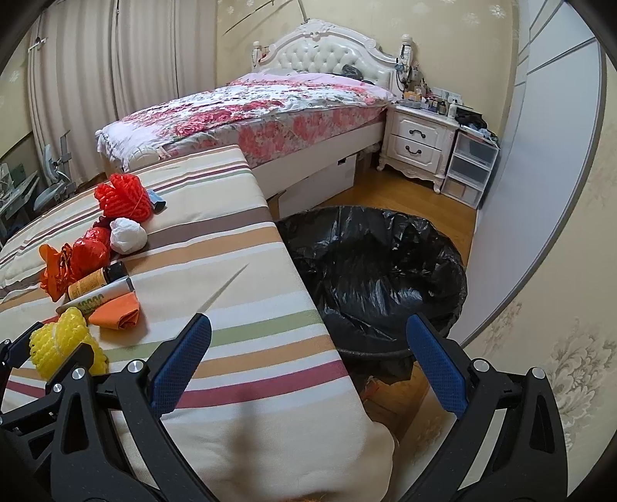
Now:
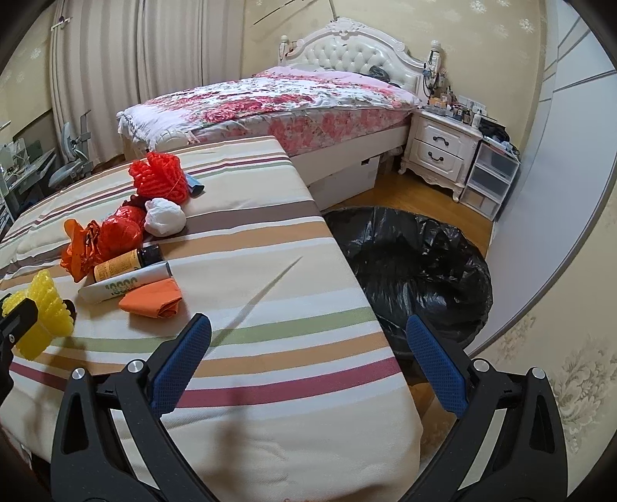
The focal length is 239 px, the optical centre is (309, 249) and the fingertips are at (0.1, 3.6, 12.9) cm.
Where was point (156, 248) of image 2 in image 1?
[119, 266]
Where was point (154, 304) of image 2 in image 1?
[116, 317]
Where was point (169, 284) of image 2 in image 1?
[131, 297]
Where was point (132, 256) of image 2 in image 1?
[99, 274]
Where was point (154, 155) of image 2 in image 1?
[116, 177]
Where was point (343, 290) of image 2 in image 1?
[289, 294]
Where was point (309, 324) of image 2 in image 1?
[255, 329]
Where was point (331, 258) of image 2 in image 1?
[278, 262]
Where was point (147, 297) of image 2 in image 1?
[113, 311]
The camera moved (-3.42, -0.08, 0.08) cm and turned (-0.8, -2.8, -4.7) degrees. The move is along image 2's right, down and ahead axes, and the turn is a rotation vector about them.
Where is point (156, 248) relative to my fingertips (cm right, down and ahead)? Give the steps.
Same point in image 1: (119, 266)
Lens distortion: too large to triangulate
Depth ≈ 17.3 cm
Right of the camera ≈ -13.0 cm
Down from the camera ≈ 0.0 cm
From the fingertips = (right, down, depth) - fingertips = (-13.0, 0.0, 17.3) - (0.1, 3.6, 12.9) = (-13.1, -3.6, 4.4) cm
Is that point where the fingertips would close? no
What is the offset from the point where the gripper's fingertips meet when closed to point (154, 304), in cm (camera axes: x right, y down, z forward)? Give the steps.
Same point in image 1: (116, 317)
Lens distortion: too large to triangulate
Depth ≈ 13.2 cm
Right of the camera ≈ -10.3 cm
Down from the camera ≈ 3.7 cm
From the fingertips = (right, down, depth) - fingertips = (-10.3, 3.7, 13.2) - (0.1, 3.6, 12.9) = (-10.4, 0.1, 0.3) cm
Is that point where the fingertips would close? no
